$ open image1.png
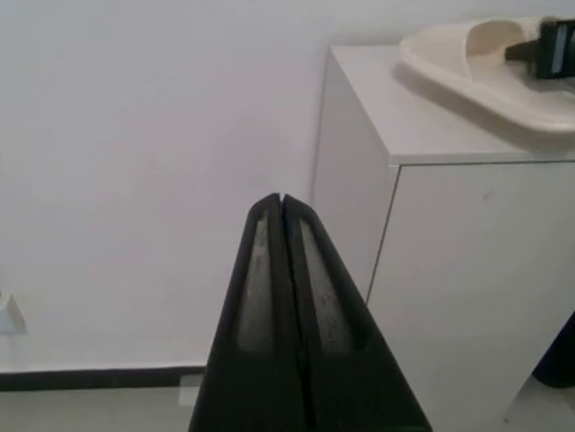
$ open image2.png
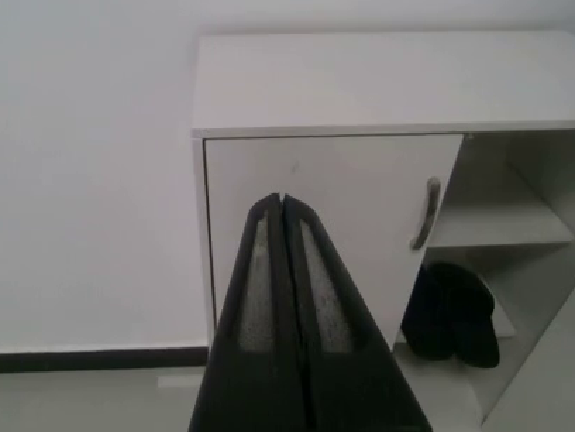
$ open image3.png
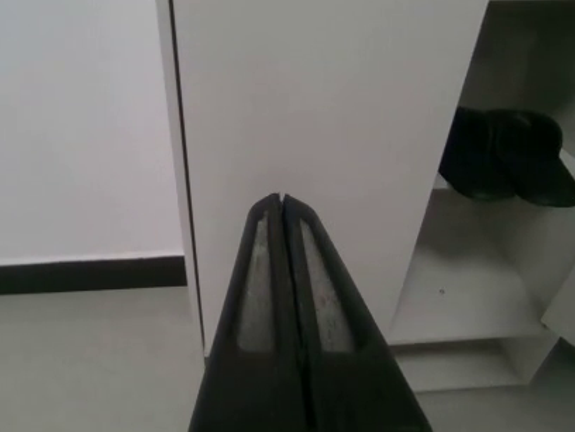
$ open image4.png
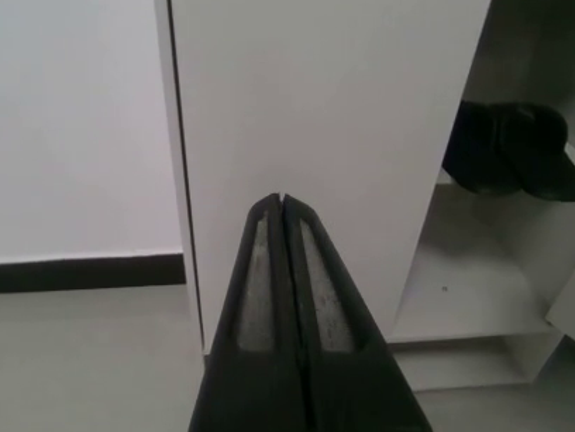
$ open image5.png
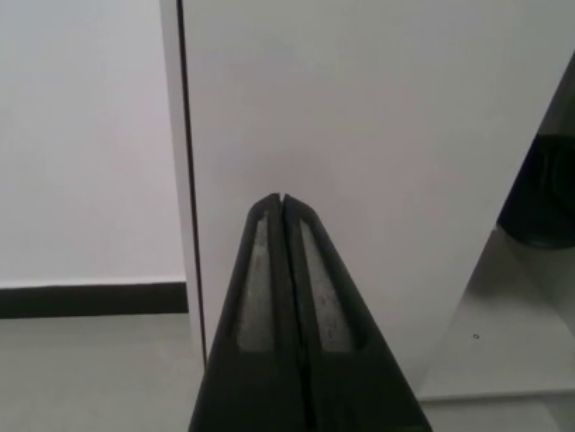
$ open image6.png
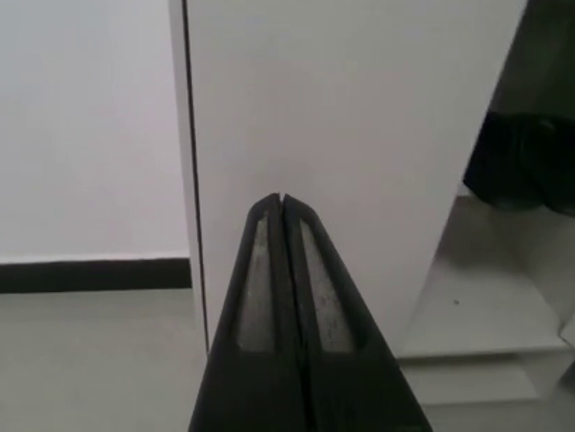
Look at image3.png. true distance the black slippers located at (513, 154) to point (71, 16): 61 cm.
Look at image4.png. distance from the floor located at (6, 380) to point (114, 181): 38 cm.
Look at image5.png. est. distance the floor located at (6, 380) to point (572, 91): 95 cm.
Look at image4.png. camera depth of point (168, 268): 86 cm.
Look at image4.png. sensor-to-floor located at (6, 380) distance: 72 cm.
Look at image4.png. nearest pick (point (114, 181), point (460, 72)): Point (460, 72).
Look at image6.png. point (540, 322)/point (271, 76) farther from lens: Point (540, 322).
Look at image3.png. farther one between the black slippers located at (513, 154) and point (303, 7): The black slippers located at (513, 154).
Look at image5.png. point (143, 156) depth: 64 cm.
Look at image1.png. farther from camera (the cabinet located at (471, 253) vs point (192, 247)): Point (192, 247).
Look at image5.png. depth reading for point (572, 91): 68 cm.
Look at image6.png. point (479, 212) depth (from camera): 86 cm.
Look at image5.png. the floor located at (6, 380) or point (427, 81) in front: Point (427, 81).
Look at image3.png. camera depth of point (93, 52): 63 cm.
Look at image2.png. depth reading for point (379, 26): 69 cm.
